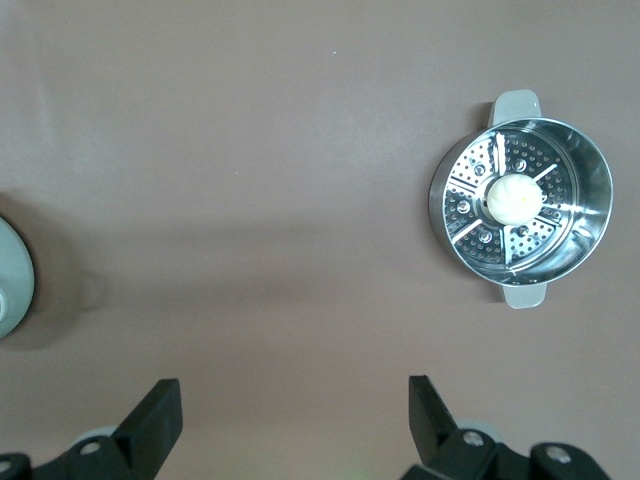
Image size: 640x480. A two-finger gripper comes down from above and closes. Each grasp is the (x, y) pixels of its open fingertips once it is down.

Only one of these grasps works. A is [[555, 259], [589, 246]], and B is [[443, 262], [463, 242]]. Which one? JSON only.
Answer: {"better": "B", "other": "slips"}

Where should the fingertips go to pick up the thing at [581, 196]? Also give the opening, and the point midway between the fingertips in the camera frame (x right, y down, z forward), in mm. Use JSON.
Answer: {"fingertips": [[455, 141], [468, 157]], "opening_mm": 31, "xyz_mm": [200, -132, 554]}

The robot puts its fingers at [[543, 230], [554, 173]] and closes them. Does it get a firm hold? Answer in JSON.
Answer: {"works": false, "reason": "misses"}

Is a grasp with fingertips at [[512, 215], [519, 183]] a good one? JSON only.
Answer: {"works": false, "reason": "too_narrow"}

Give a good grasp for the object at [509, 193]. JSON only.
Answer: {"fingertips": [[503, 227], [518, 170]]}

